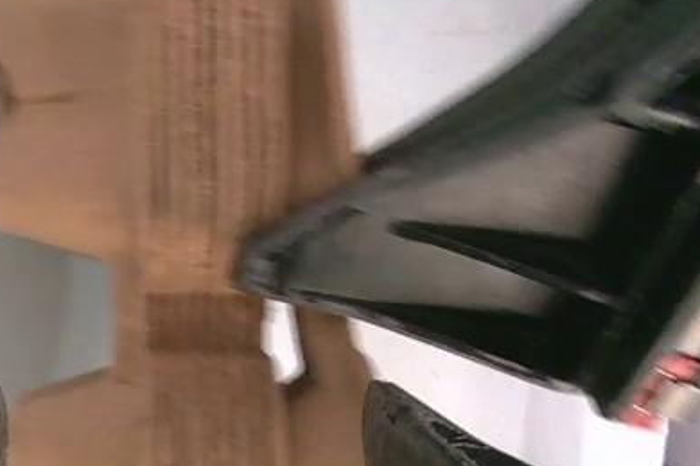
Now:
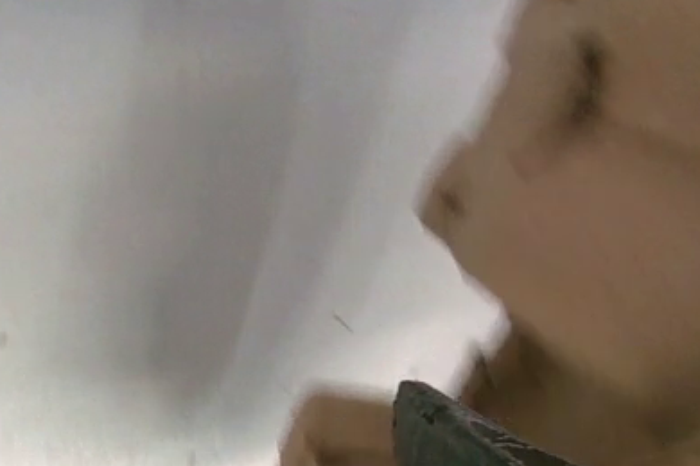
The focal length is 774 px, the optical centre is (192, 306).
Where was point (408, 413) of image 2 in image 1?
on the gripper
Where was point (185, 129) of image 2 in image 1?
out of view
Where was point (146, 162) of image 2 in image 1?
out of view
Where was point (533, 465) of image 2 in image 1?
on the gripper
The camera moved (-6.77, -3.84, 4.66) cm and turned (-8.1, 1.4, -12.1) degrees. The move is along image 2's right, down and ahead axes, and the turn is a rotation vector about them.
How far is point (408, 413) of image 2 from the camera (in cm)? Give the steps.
In image 1: it moves with the camera, so can't triangulate
Depth ≈ 14.0 cm
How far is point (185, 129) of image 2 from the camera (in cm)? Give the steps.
In image 1: out of view, so can't triangulate
Depth ≈ 18.3 cm
